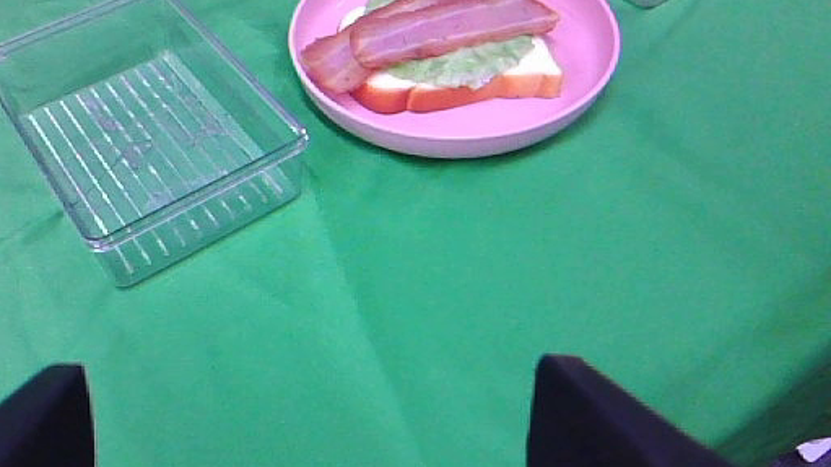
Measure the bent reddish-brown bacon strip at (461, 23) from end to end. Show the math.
True size ≈ 13.4 cm
Endpoints: (350, 48), (545, 5)
Apparent size = √((545 − 350)² + (48 − 5)²) = 200 px
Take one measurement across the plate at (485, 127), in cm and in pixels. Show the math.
True size ≈ 20.8 cm
Endpoints: (288, 46), (618, 46)
Apparent size = 618 − 288 = 330 px
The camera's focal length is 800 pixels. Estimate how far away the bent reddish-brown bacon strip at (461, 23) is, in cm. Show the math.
Depth = focal length × true size ÷ apparent size = 800 × 13.4 ÷ 200 = 53.6 cm
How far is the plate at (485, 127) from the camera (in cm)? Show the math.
Depth = focal length × true size ÷ apparent size = 800 × 20.8 ÷ 330 = 50.4 cm
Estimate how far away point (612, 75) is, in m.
0.529
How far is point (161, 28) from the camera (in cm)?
56.1
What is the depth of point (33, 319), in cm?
43.4
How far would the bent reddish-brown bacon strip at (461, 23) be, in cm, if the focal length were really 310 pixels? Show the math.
Depth = focal length × true size ÷ apparent size = 310 × 13.4 ÷ 200 = 20.8 cm
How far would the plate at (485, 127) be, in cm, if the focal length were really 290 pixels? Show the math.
Depth = focal length × true size ÷ apparent size = 290 × 20.8 ÷ 330 = 18.3 cm
